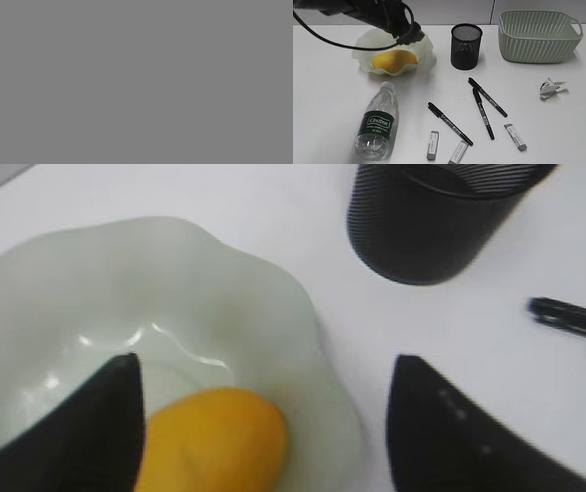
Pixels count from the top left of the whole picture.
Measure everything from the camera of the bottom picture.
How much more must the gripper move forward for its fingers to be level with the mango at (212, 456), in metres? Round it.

approx. 0.08 metres

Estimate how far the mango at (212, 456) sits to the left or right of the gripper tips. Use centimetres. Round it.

2 centimetres to the left

